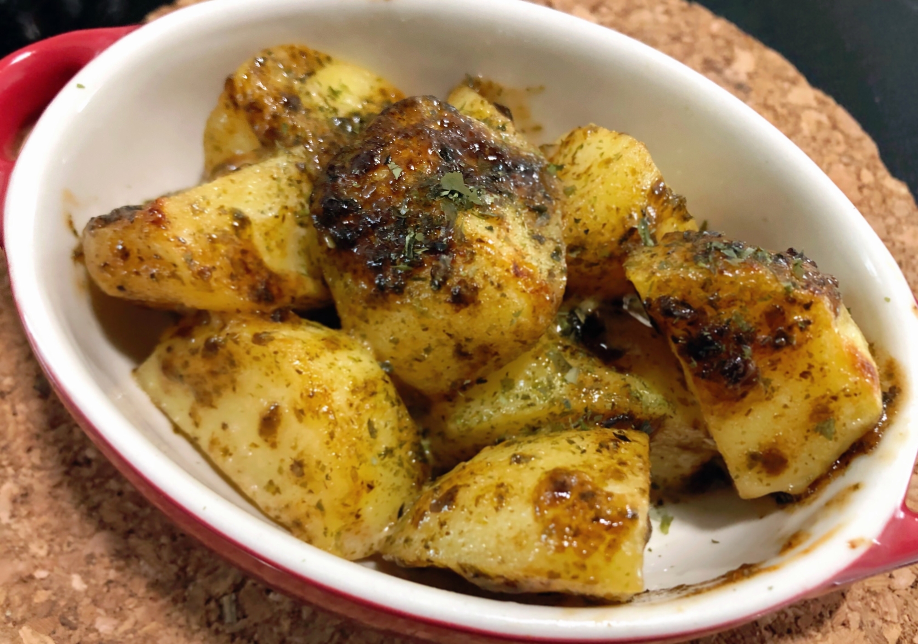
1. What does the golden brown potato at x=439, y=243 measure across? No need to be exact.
Approximately 4cm.
